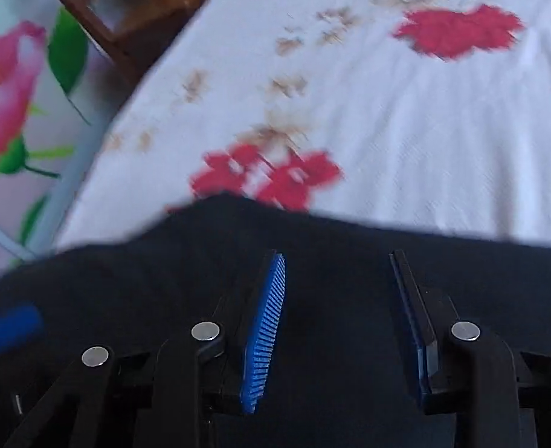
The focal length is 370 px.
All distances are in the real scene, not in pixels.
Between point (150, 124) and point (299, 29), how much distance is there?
7.09 inches

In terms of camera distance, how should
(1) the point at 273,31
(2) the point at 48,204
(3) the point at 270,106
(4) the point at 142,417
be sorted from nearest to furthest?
(4) the point at 142,417
(3) the point at 270,106
(1) the point at 273,31
(2) the point at 48,204

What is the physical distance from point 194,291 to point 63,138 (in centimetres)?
122.3

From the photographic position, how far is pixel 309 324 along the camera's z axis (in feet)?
0.529

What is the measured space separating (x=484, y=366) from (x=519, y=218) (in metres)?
0.115

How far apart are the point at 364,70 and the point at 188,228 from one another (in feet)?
0.551

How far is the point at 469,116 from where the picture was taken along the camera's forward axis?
18.9 centimetres

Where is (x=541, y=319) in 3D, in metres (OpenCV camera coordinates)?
(0.101, 0.042, 0.116)

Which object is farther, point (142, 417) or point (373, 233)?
point (373, 233)

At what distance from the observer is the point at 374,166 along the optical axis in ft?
0.667

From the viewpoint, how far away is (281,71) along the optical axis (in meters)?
0.301

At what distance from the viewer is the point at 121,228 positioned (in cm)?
28.7

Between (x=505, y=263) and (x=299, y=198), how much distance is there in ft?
0.396

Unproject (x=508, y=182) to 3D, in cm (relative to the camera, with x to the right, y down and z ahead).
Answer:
(11.5, -1.8, 15.8)

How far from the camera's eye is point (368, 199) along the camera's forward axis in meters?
0.195

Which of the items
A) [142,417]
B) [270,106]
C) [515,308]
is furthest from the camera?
[270,106]

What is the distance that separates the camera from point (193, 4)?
75.0cm

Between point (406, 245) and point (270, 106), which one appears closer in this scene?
point (406, 245)

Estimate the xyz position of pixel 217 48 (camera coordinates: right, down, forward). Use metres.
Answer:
(-0.072, -0.197, 0.392)

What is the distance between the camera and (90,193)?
1.140 feet

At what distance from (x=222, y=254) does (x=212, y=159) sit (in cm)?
10.1

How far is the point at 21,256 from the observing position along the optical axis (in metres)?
1.009
